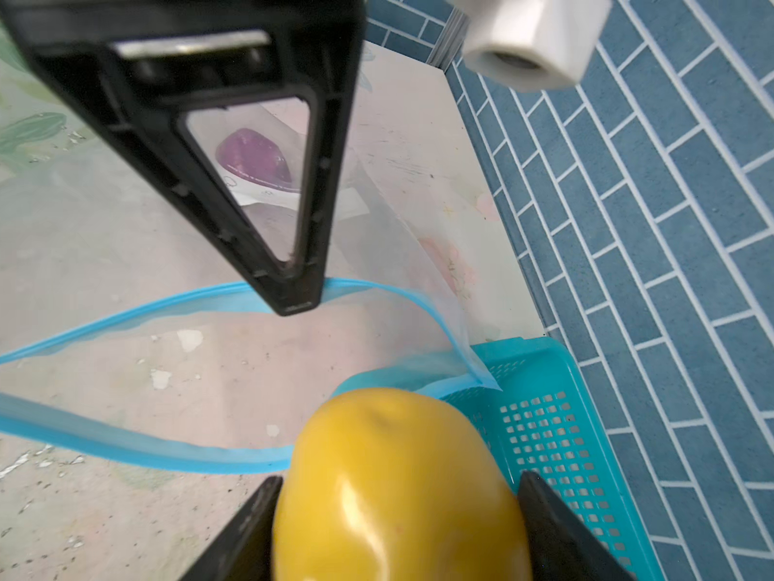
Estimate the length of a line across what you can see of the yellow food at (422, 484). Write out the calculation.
Real span: about 5.6 cm
Opposite edges: (283, 484), (507, 484)
Span in pixels = 507 - 283 = 224 px
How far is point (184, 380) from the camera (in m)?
0.264
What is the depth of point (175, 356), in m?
0.267
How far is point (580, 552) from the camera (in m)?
0.065
